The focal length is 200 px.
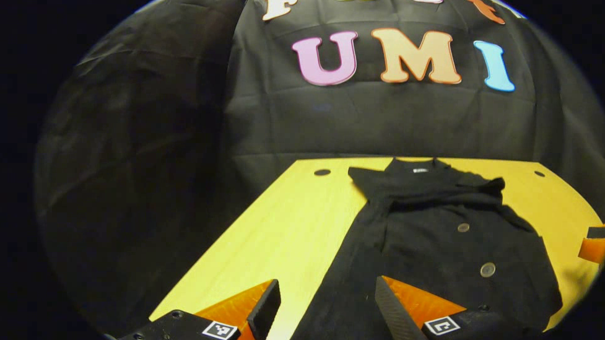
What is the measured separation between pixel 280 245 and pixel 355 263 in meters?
0.127

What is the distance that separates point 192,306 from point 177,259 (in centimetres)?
40.1

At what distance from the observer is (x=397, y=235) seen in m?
0.248

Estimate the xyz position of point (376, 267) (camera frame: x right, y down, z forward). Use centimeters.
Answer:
(8.9, 13.5, 20.0)

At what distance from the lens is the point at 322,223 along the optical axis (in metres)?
0.336

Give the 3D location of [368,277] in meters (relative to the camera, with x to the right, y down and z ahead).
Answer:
(0.076, 0.143, 0.189)

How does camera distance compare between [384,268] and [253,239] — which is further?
[253,239]

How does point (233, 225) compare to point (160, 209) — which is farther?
point (160, 209)

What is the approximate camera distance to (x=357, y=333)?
0.390ft

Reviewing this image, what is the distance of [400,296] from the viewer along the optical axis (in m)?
0.085

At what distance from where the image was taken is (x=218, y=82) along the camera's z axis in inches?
31.28

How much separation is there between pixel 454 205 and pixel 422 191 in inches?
2.86

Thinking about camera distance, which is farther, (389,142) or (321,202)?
(389,142)

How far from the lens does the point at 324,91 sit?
0.786 meters

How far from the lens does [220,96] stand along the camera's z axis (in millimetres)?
827

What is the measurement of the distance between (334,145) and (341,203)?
0.506m

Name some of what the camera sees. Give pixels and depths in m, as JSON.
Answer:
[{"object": "garment", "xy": [423, 243], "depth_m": 0.216}]

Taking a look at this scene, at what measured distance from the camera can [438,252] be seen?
0.191m
